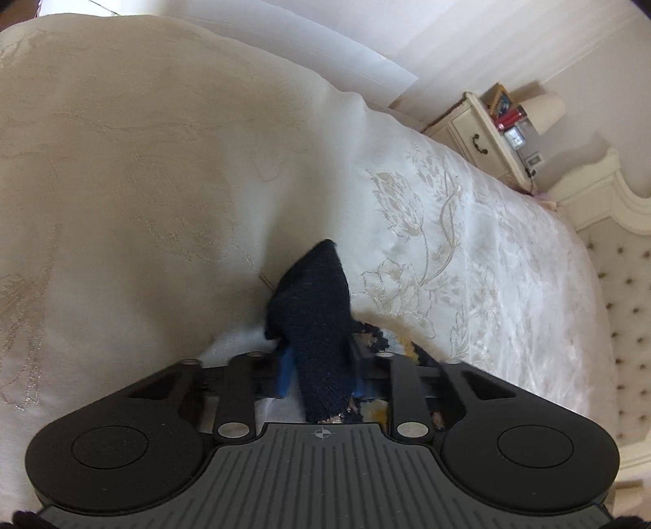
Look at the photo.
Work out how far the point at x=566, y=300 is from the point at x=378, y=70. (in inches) 39.7 inches
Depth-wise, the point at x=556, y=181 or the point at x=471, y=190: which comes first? The point at x=471, y=190
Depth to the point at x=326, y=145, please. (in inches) 6.9 inches
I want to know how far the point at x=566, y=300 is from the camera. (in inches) 23.8 inches
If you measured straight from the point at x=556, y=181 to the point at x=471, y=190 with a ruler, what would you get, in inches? 54.1 inches
